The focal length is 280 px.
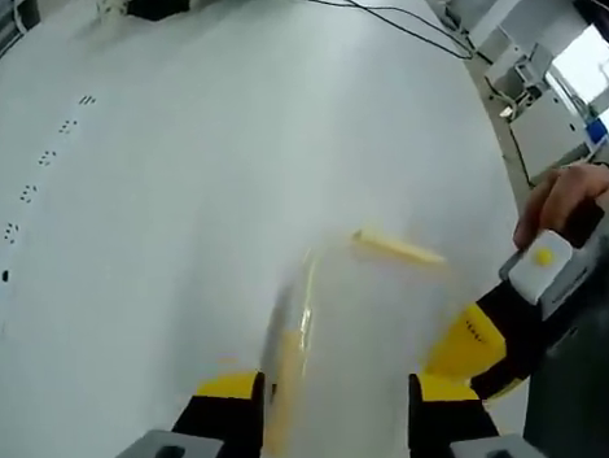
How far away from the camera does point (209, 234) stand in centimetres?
19.9

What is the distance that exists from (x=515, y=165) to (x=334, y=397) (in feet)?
8.381

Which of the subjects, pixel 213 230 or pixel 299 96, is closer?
pixel 213 230

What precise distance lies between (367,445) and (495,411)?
0.159m

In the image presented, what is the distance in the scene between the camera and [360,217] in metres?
0.238

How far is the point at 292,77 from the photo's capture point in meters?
0.296

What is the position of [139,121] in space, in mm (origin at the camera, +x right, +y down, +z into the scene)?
(-167, -108, 222)

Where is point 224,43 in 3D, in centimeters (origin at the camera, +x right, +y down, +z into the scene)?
(-11.6, -25.2, 30.0)

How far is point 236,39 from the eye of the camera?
1.016 feet

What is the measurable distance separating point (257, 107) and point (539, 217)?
261 mm

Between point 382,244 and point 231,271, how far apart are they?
0.424ft

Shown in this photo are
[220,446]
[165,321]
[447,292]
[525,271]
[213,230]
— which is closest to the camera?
[220,446]

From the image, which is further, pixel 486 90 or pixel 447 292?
pixel 486 90

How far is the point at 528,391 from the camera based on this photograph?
0.206 m

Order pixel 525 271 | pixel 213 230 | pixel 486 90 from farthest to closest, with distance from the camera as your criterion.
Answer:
pixel 486 90 → pixel 213 230 → pixel 525 271

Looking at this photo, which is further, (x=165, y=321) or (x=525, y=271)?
(x=165, y=321)

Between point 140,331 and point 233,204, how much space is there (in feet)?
0.395

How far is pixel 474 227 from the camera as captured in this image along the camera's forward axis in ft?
0.906

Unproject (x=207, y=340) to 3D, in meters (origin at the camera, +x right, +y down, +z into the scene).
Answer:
(-0.068, 0.074, 0.168)

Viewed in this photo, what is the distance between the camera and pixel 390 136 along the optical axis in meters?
0.295

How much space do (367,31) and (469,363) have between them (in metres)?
0.553

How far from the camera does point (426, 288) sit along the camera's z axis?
0.226 metres

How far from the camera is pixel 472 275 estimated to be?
24.7 centimetres
